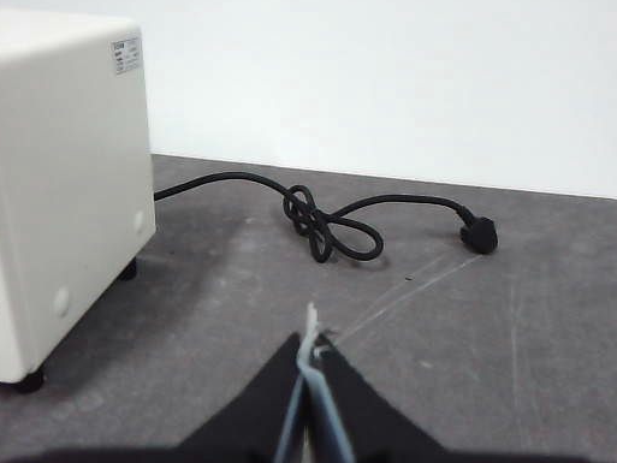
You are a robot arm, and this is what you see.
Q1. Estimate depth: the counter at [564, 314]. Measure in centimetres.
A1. Close to 45.4 centimetres.

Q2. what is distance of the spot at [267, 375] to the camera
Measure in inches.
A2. It's 4.0 inches away.

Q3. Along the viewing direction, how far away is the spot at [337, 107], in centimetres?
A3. 72.4 centimetres.

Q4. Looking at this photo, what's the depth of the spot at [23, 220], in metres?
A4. Somewhere near 0.283 metres.

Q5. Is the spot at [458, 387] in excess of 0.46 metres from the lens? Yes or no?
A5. No.

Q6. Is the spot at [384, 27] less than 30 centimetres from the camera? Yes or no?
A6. No.

